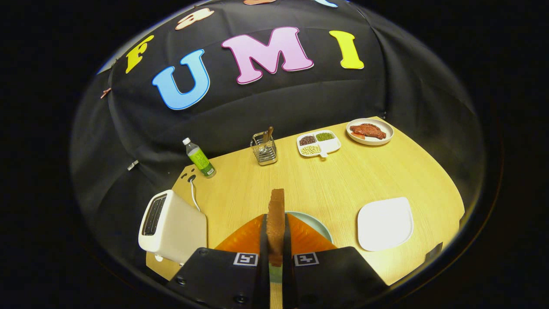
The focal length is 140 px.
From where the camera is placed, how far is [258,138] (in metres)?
0.559

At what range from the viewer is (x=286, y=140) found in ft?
2.106

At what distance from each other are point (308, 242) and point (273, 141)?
481 mm

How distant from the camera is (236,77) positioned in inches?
20.40

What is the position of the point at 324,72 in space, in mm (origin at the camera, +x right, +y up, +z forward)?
(223, 437, 523)

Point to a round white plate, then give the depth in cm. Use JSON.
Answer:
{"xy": [370, 131], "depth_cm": 46.2}

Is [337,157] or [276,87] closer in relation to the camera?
[337,157]

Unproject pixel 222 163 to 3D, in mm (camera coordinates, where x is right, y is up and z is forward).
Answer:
(-248, -45, 642)

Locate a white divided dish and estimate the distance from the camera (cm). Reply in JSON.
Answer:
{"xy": [319, 144], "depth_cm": 51.4}

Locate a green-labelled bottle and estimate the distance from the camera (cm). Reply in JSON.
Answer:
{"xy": [199, 158], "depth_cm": 53.1}

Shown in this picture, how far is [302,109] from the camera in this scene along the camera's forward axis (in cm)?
63.6

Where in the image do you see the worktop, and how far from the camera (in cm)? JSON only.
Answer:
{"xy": [344, 181], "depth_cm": 35.8}

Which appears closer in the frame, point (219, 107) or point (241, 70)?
point (241, 70)

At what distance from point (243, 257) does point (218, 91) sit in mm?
671

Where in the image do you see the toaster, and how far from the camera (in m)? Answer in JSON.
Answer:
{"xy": [170, 229], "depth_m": 0.194}

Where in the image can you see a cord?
(192, 188)

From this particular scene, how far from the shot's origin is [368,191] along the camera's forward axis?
11.73 inches

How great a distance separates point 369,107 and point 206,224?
969 millimetres

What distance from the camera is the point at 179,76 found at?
461 millimetres

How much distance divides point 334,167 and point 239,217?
1.086 ft

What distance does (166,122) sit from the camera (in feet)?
1.951

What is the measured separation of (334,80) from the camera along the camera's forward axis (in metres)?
0.546

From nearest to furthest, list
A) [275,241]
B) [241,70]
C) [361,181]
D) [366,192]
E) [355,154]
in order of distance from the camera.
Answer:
[275,241], [366,192], [361,181], [355,154], [241,70]
